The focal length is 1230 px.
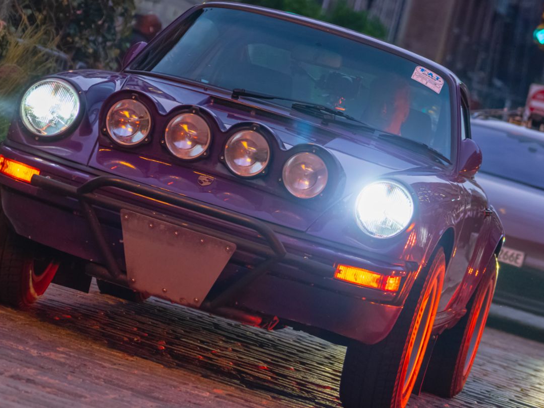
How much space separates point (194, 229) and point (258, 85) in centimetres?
123

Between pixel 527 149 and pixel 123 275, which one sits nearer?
pixel 123 275

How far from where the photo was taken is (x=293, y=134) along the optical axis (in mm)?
4704

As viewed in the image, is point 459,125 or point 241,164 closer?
point 241,164

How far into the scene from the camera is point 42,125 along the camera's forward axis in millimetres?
4765

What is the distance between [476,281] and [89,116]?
2.58 m

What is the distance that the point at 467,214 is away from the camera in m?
5.56

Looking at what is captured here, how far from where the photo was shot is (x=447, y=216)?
16.1 ft

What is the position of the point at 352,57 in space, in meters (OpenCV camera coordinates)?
(0.38, -0.68, 5.70)

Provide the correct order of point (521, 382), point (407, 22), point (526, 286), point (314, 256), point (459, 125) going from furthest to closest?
1. point (407, 22)
2. point (526, 286)
3. point (521, 382)
4. point (459, 125)
5. point (314, 256)

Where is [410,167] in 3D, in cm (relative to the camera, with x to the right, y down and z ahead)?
(55, -15, 492)

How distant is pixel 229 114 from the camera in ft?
15.6

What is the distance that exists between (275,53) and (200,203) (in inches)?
56.6

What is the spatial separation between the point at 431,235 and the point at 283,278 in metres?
0.61

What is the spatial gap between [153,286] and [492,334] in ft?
21.9

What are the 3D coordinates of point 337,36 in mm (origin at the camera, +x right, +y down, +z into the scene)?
(312, -792, 5814)

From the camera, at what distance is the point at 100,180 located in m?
4.47

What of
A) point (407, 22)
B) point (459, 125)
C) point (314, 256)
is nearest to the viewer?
point (314, 256)

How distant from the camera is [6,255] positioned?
16.6 ft

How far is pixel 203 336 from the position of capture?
20.1 ft

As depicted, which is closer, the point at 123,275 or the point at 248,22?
the point at 123,275

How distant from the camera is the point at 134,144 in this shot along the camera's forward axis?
4595 millimetres

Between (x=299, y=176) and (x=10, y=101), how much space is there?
4.95 metres
